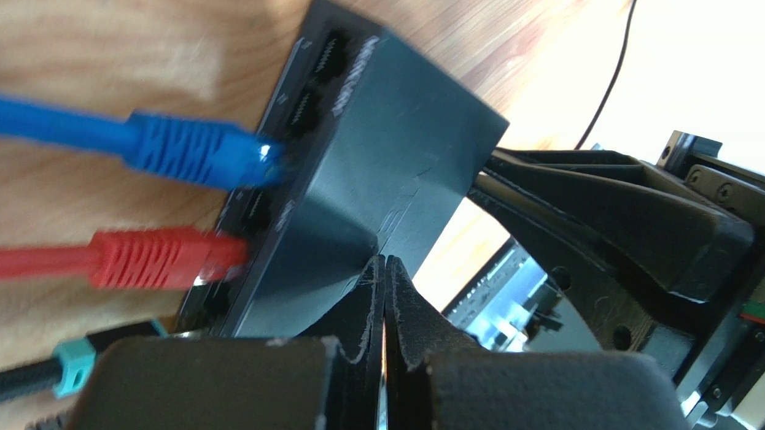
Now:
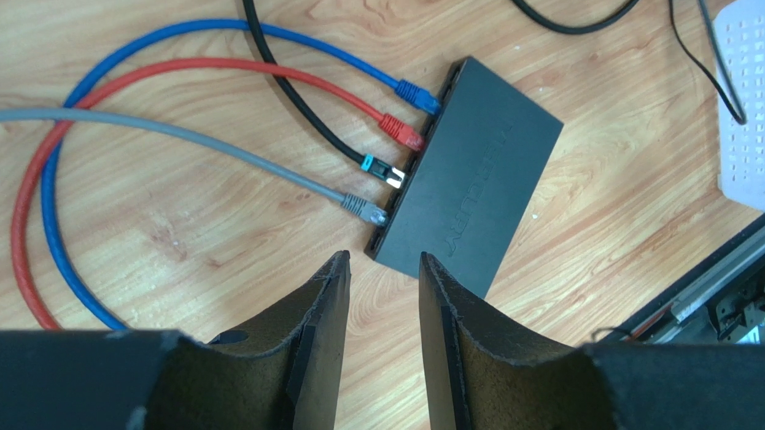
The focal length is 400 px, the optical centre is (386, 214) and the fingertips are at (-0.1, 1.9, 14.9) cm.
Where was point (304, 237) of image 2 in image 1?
out of view
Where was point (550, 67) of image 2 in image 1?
[534, 21]
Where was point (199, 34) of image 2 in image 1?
out of view
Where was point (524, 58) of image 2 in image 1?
[510, 12]
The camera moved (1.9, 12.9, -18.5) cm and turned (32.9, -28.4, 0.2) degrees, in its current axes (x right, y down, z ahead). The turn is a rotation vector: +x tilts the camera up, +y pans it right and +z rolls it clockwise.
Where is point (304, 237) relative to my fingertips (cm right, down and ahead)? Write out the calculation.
In image 1: out of view, so can't triangulate
Estimated depth ~ 28.0 cm
Right of the camera = (x - centre x) * depth / focal length = (304 - 386) * 28.0 / 400 = -5.7 cm
Down from the camera = (y - centre y) * depth / focal length = (237 - 214) * 28.0 / 400 = 1.6 cm
From the fingertips = (right, down, depth) - fingertips = (-5.7, 1.6, 28.0) - (-0.1, 1.9, 14.9) = (-5.6, -0.3, 13.1) cm
Between the fingers? no
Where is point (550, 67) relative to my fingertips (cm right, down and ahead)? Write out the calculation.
In image 1: (534, 21)
Lens distortion: small
Corrected for the turn = (534, 21) rotated by (-32.9, 28.4, -0.2) degrees = (801, 244)
Shift in x = 801 - 550 = 251 px
Pixels from centre = 801 - 386 = 415 px
Depth = (focal length * move right - pixels from centre * move ahead) / shift = (400 * 1.9 - 415 * (-18.5)) / 251 = (760 - (-7677.5)) / 251 = 8437.5 / 251 = 33.6 cm
Right of the camera ~ 13.9 cm
Down from the camera ~ -12.5 cm
From the fingertips = (right, down, depth) - fingertips = (13.9, -12.5, 33.6) - (-0.1, 1.9, 14.9) = (14.0, -14.4, 18.7) cm
Between the fingers? no
